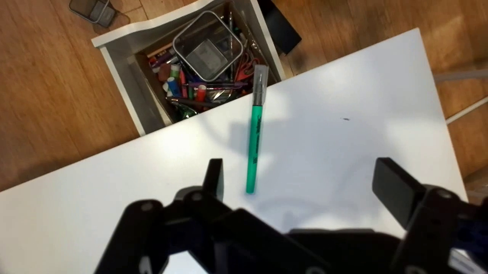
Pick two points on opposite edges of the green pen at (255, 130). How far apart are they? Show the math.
Real size ≈ 13.4 cm
Edges: (251, 193), (261, 65)
Apparent size = √((261 - 251)² + (193 - 65)²) = 128 px
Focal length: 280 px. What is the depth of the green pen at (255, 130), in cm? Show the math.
Depth = focal length × real size / apparent size = 280 × 13.4 / 128 = 29.3 cm
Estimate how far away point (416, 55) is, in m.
0.303
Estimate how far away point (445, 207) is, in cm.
10.5
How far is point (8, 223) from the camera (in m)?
0.293
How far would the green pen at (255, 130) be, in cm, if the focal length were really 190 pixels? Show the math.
Depth = focal length × real size / apparent size = 190 × 13.4 / 128 = 19.9 cm
